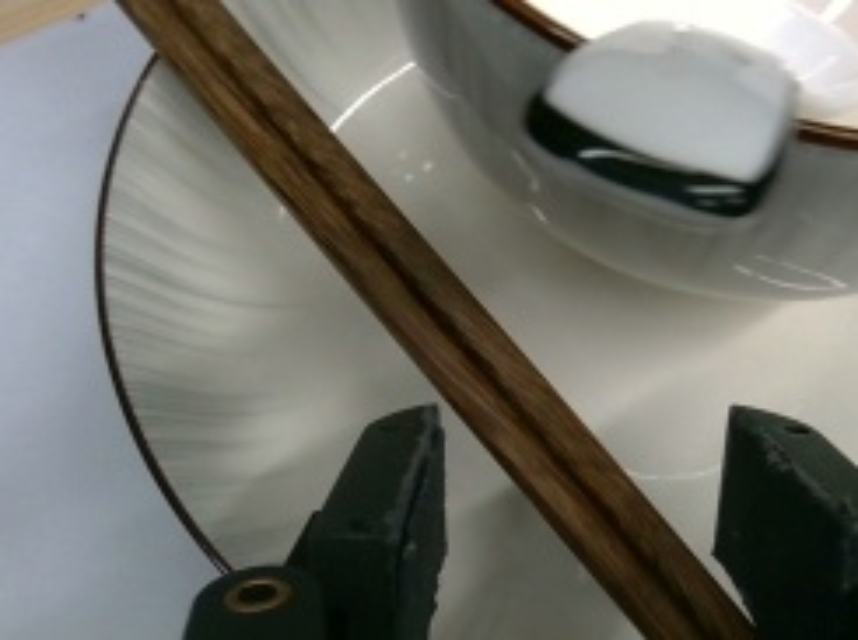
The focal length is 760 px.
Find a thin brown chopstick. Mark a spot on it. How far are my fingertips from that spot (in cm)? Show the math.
Where the fingertips would meet: at (583, 470), depth ~ 11.4 cm
Thin brown chopstick: at (597, 512), depth ~ 9.8 cm
Ahead = object depth - fingertip depth = 9.8 - 11.4 = -1.6 cm
Right of the fingertips ~ 0.1 cm
Down from the fingertips ~ 0.4 cm
Straight-line distance = sqrt(ahead**2 + right**2 + down**2) = sqrt((-1.6)**2 + 0.1**2 + 0.4**2) = 1.7 cm
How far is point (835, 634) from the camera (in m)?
0.070
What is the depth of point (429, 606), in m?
0.083
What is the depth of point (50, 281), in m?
0.149
